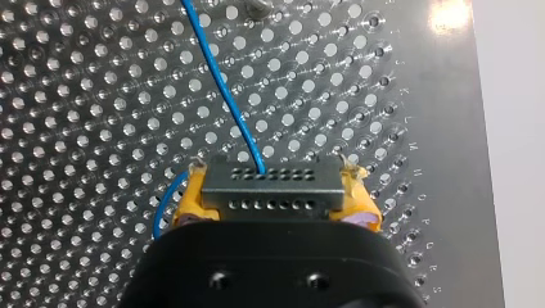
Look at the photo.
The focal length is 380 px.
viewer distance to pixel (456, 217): 29.0 cm
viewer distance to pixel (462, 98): 26.6 cm
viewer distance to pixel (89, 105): 29.5 cm
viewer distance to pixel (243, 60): 27.4 cm
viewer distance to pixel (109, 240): 32.7 cm
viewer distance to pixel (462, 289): 30.6 cm
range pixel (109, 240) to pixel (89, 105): 11.4 cm
